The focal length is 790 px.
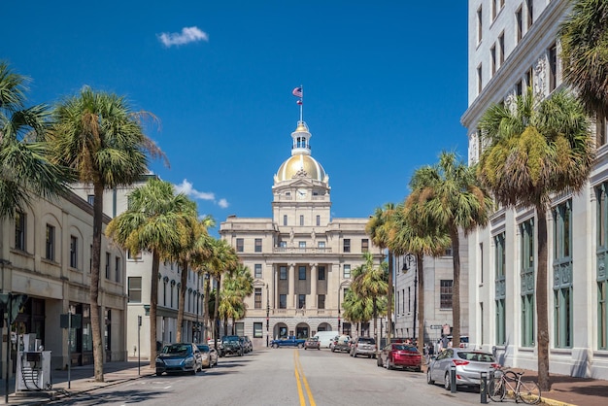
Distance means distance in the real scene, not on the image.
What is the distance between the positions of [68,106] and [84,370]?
14679 millimetres

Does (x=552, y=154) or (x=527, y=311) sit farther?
(x=527, y=311)

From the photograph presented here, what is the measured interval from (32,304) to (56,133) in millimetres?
10272

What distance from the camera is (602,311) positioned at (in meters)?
30.0

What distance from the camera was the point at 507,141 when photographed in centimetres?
2547

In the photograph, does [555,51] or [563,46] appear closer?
[563,46]

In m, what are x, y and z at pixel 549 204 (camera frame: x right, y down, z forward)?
(10.46, 0.06, 33.84)

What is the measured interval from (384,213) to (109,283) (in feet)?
73.1

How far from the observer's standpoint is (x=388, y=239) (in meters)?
52.3

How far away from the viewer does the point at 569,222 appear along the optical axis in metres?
33.4

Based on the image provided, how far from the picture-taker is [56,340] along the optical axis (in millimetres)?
37688

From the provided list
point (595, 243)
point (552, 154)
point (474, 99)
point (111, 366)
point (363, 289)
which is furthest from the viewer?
point (363, 289)

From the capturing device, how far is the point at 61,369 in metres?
37.7

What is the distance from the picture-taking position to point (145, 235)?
124ft

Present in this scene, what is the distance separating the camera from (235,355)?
68500 mm

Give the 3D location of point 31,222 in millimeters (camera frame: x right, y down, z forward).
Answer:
(-11600, 848, 33781)

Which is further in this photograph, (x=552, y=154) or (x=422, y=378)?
(x=422, y=378)

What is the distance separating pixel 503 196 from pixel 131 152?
13.7 meters

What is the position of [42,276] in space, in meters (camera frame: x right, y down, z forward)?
(-11.45, 3.21, 34.72)

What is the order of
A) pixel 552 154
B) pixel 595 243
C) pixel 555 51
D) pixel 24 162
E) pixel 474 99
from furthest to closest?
pixel 474 99, pixel 555 51, pixel 595 243, pixel 552 154, pixel 24 162

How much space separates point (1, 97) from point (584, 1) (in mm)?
14270

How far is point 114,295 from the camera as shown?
48.2 m

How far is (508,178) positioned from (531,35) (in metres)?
16.0
